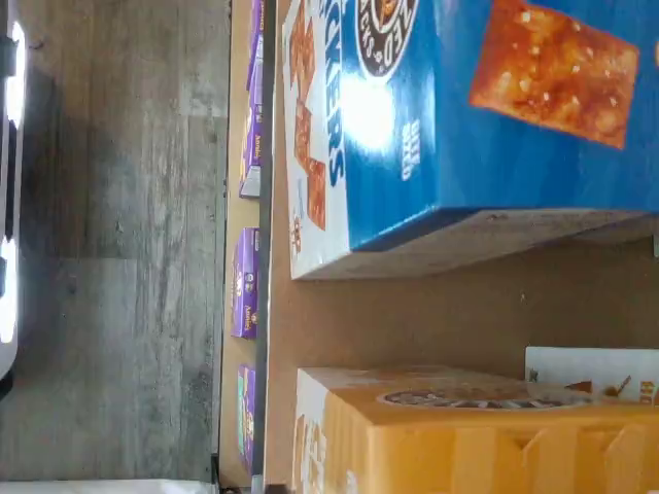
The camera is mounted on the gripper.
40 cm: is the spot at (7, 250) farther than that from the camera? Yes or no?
yes

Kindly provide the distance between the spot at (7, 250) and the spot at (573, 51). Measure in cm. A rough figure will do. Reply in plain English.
Around 70 cm, point to point.

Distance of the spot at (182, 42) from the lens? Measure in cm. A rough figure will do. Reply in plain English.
The spot at (182, 42) sits about 107 cm away.

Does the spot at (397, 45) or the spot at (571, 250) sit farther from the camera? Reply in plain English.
The spot at (571, 250) is deeper.

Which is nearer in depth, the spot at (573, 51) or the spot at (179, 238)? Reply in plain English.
Pretty sure it's the spot at (573, 51).

